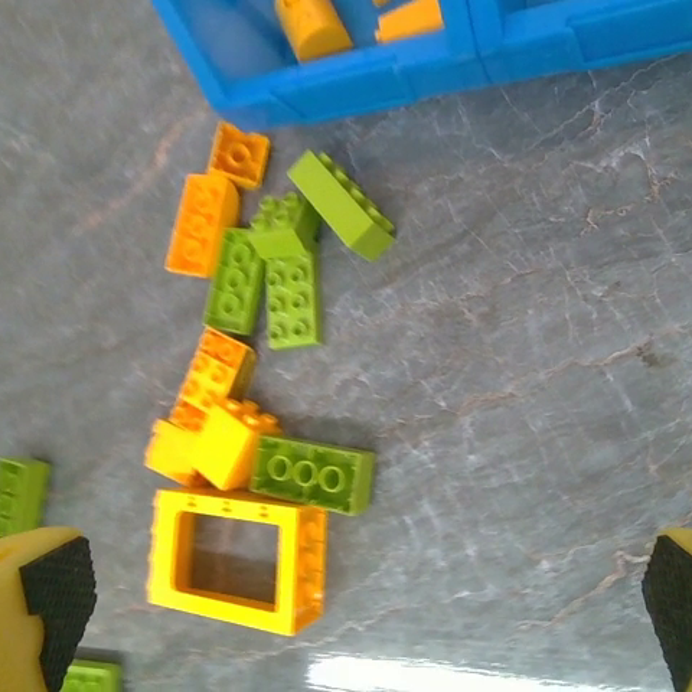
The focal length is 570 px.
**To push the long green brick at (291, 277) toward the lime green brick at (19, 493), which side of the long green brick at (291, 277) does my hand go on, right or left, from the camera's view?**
right

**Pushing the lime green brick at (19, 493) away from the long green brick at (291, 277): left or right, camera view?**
left

